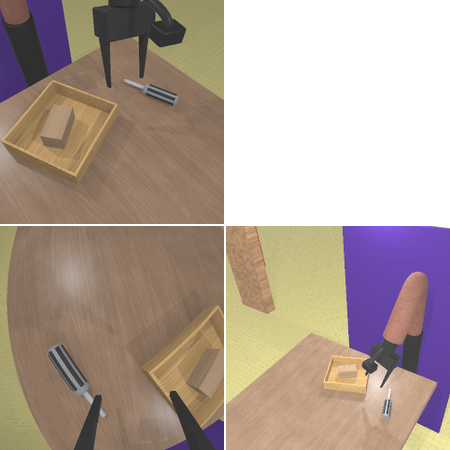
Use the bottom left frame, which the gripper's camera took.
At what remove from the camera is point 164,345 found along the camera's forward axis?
0.21 meters

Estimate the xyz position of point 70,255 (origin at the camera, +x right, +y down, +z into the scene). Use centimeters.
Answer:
(-8.2, -15.3, 20.8)

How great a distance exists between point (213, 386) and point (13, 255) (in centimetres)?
47.8

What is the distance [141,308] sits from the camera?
209 mm

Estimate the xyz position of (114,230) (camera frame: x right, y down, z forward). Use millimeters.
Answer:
(0, -223, 215)

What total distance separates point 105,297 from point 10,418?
1.56 meters

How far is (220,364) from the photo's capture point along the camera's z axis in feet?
0.55

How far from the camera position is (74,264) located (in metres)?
0.21

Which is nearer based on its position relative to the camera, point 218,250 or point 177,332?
point 177,332

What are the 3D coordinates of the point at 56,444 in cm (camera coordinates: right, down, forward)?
(-11.4, 20.5, 18.9)

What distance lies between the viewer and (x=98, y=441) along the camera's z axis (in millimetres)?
194

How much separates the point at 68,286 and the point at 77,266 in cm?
4.2

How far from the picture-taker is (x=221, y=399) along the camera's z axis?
0.17m

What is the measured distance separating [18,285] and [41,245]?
9.6 centimetres

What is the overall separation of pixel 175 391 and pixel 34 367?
0.21 metres

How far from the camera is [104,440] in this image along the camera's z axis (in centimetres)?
19.4

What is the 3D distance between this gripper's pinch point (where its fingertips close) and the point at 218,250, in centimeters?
42.1

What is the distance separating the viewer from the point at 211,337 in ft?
0.69

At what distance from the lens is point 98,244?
0.21 meters

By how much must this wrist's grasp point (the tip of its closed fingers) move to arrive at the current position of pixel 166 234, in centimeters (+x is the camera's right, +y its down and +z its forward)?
(9.4, -29.4, 9.8)

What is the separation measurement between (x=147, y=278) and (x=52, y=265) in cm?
17.5
